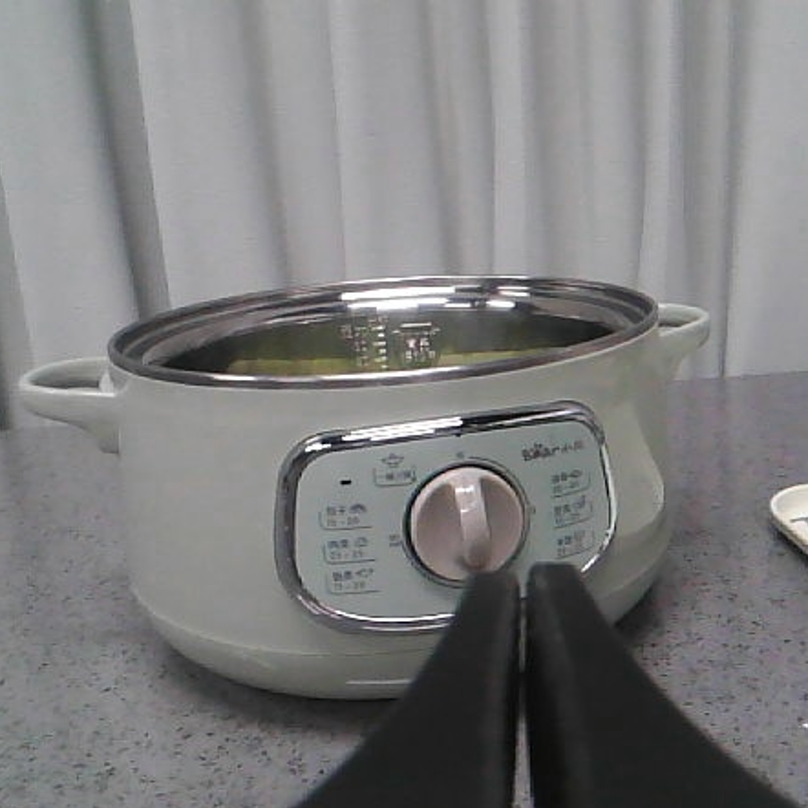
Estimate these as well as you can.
* **measured fingertip distance to the pot at [223, 549]:** 22.0 centimeters
